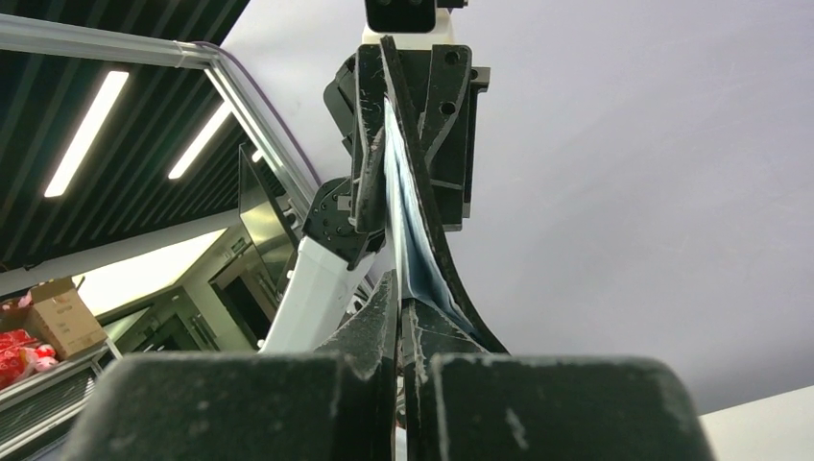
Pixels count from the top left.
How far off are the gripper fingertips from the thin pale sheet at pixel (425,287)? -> roughly 2.1 cm
